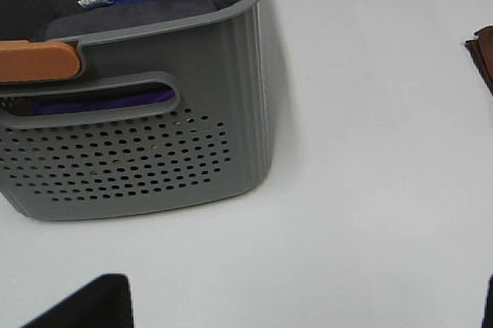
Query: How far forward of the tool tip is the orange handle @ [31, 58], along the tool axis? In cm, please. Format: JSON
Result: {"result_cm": 19.1}
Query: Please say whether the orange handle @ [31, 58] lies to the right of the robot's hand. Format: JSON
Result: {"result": false}
